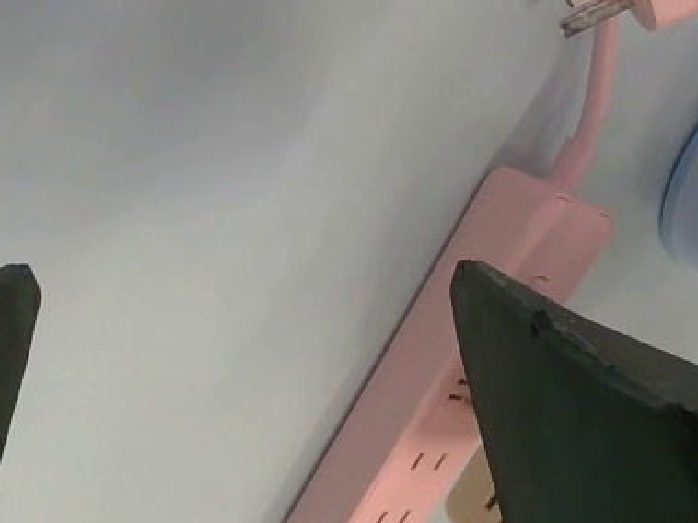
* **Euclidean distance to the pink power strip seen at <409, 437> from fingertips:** 13 cm
